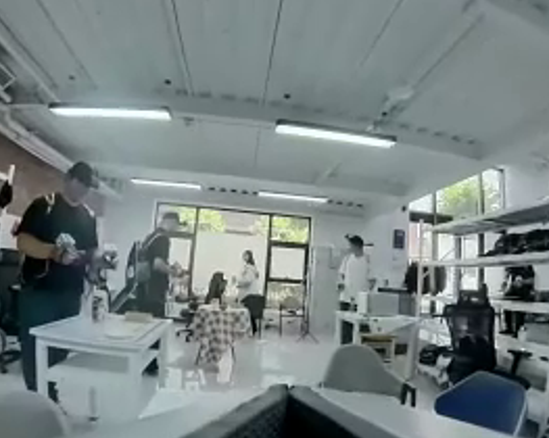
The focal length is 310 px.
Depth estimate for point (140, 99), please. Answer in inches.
125.0 in
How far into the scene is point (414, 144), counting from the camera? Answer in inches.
132.9 in
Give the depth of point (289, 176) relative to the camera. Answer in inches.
199.6 in
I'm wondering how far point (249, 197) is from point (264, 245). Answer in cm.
83.5 cm
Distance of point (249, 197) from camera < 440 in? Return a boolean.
true
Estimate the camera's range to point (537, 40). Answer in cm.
149.0 cm
